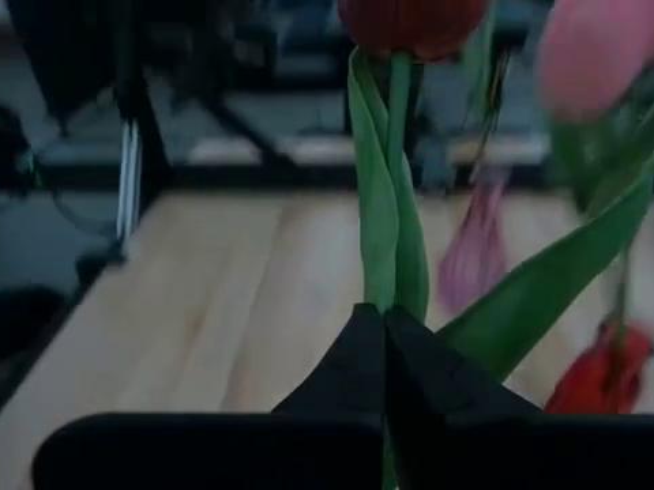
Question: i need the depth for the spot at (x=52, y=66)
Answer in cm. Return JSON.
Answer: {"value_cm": 296.6}

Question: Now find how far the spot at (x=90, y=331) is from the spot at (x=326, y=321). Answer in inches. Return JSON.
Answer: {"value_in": 9.5}

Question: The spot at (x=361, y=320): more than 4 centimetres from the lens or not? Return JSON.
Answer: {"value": true}

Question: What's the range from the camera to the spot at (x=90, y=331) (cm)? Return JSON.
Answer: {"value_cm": 45.7}

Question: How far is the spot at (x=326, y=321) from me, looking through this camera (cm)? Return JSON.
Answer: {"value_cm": 45.0}

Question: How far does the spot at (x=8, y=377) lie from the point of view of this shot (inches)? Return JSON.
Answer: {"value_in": 16.3}

